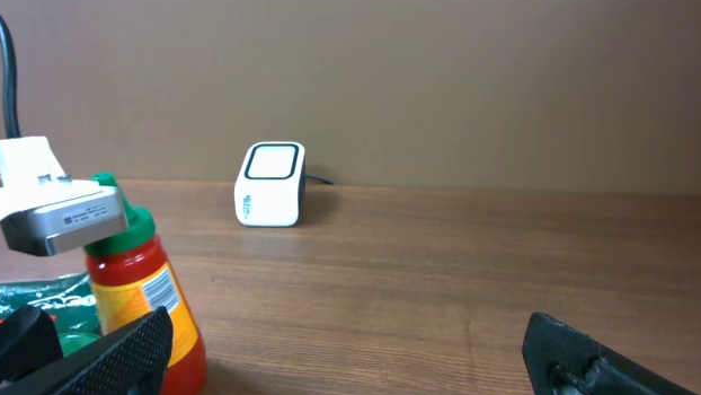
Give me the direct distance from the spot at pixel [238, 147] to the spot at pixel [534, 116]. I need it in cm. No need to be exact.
My estimate is 49 centimeters.
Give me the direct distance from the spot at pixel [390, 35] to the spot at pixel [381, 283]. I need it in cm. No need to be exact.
My estimate is 36 centimeters.
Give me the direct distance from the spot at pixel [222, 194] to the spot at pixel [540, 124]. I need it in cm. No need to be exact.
My estimate is 52 centimeters.
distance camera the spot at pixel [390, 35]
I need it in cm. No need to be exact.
That's 53 centimeters.
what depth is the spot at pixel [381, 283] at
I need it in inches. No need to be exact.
Roughly 16 inches.
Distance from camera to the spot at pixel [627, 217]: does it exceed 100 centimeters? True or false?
False.
